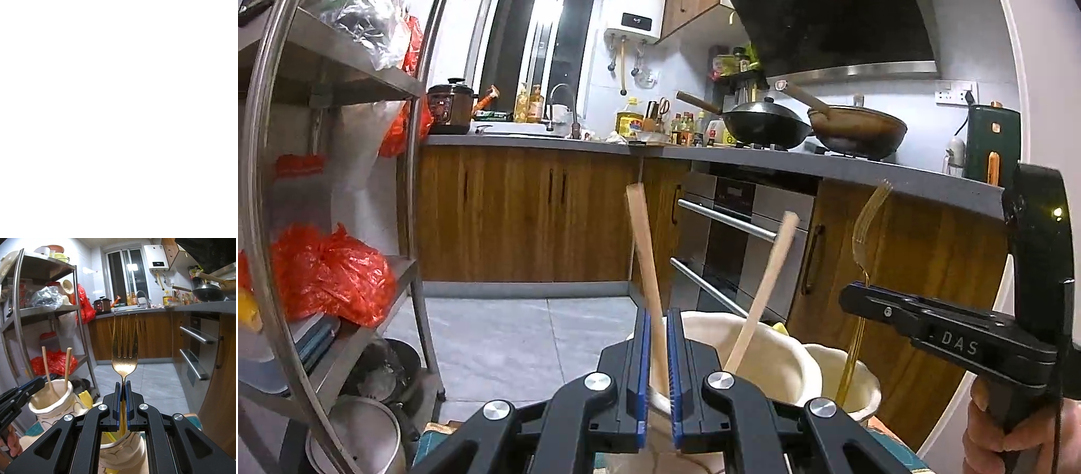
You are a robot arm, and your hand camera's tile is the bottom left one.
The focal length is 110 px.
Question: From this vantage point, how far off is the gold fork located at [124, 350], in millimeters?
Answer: About 142 millimeters.

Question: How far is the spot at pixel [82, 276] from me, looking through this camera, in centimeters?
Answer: The depth is 140.5 centimeters.

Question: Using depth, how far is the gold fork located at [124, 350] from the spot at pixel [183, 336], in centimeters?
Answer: They're about 96.1 centimeters apart.

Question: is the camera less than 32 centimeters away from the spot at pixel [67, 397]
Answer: yep

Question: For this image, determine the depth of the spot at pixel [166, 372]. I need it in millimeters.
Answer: It's 1306 millimeters away.

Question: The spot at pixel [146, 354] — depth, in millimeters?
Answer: I'd estimate 1554 millimeters.

